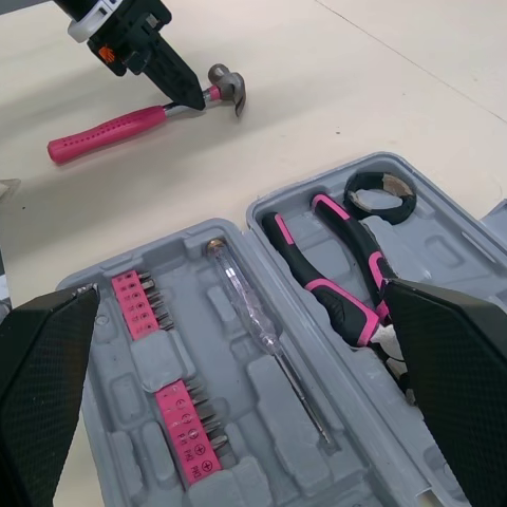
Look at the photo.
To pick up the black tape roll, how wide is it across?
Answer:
4.5 cm
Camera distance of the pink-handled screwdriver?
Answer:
36.9 cm
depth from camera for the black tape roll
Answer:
28.4 cm
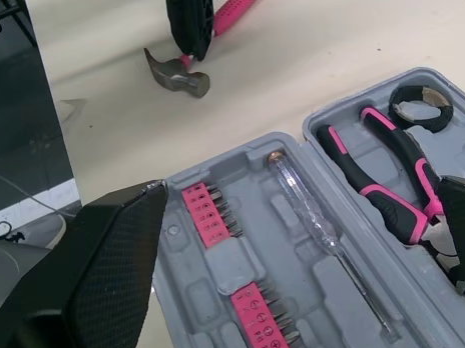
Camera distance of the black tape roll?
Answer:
30.1 cm
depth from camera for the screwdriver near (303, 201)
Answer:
25.4 cm
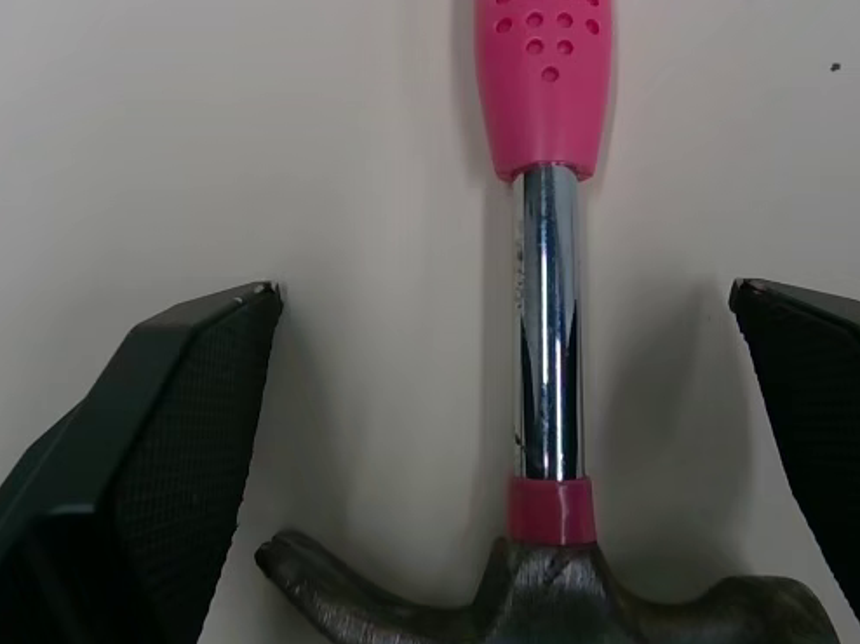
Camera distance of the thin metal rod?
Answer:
9.3 cm
